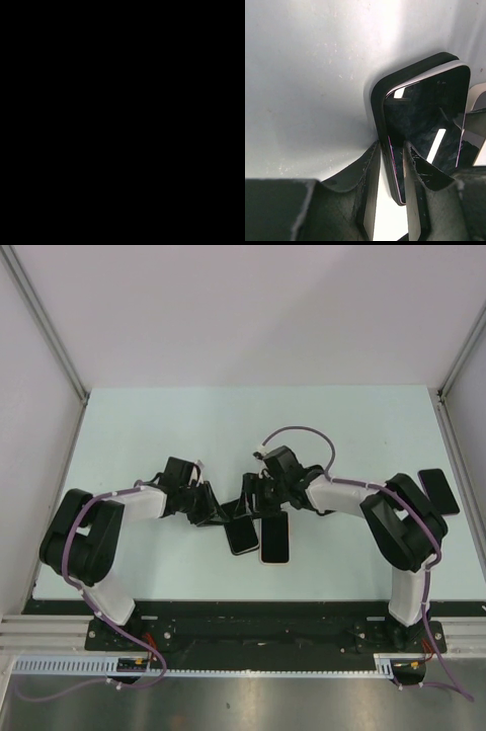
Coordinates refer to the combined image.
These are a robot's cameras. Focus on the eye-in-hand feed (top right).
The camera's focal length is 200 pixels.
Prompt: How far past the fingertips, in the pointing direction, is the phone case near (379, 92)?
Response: 9 mm

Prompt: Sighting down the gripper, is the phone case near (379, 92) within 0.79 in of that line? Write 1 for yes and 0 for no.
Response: 0

